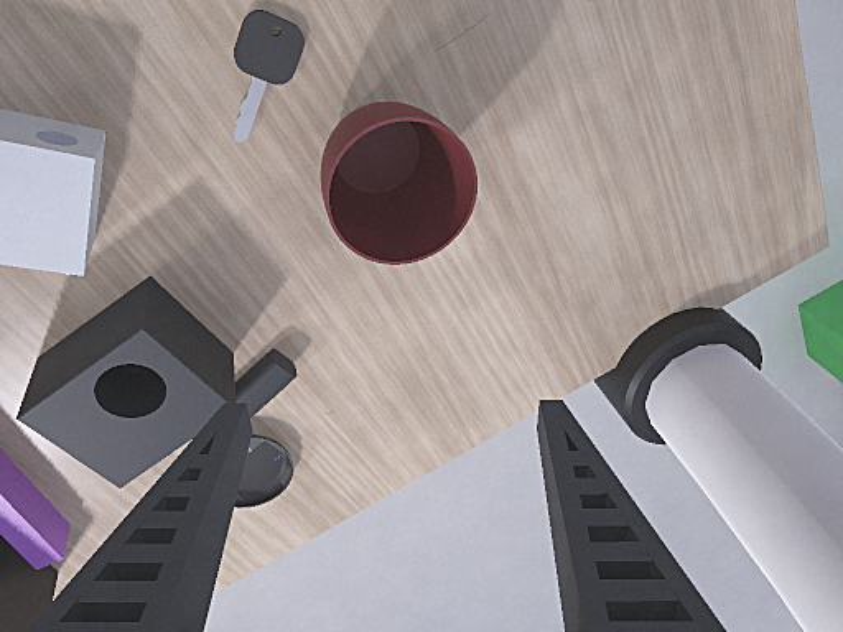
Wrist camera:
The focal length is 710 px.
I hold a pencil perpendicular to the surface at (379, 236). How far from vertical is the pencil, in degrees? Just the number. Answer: 83
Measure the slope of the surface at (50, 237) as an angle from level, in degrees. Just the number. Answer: 0
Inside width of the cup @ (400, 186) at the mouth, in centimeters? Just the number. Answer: 5.7
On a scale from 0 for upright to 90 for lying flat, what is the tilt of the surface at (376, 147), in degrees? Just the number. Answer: 90
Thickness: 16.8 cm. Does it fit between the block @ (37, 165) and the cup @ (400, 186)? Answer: no
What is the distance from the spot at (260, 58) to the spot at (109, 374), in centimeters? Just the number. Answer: 15.3
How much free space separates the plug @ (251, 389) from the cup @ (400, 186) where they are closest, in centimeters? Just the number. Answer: 8.5
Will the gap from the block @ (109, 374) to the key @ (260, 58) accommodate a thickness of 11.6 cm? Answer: no
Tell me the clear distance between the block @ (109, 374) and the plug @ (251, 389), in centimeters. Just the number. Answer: 1.1
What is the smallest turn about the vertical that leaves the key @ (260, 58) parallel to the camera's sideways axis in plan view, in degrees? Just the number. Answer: 64
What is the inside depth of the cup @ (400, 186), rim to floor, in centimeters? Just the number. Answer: 5.0
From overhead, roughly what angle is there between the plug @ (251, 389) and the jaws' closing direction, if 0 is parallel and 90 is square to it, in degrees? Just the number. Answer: 39
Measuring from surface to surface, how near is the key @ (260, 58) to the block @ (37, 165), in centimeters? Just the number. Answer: 4.9
